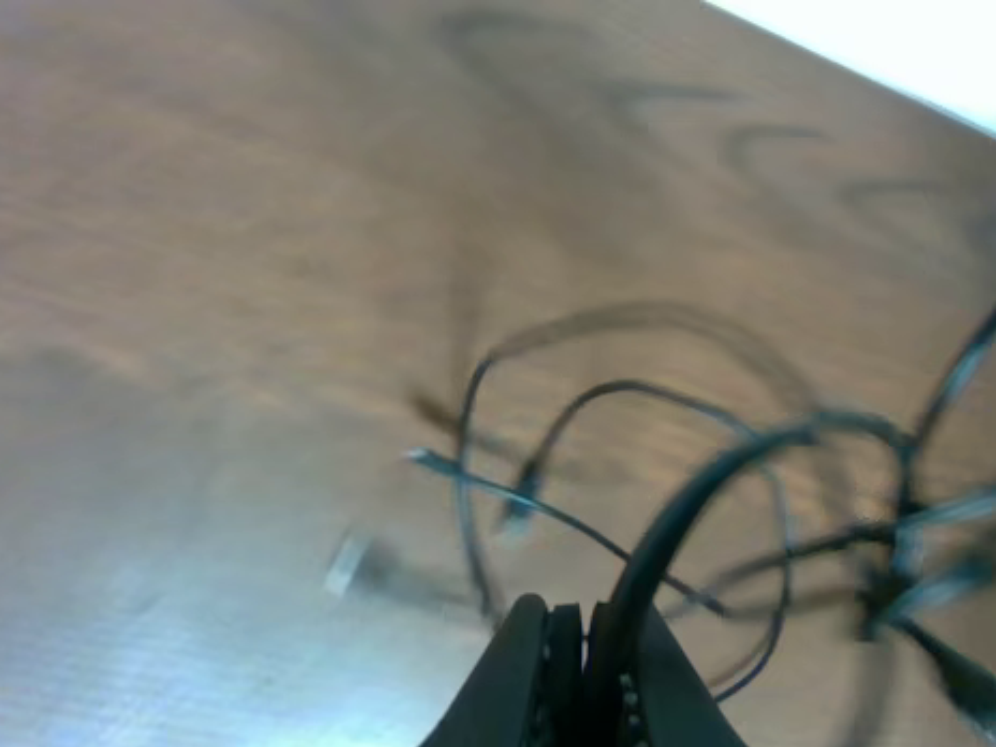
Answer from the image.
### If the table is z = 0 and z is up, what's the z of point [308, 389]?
0.0 cm

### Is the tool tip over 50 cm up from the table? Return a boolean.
False

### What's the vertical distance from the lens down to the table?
40.9 cm

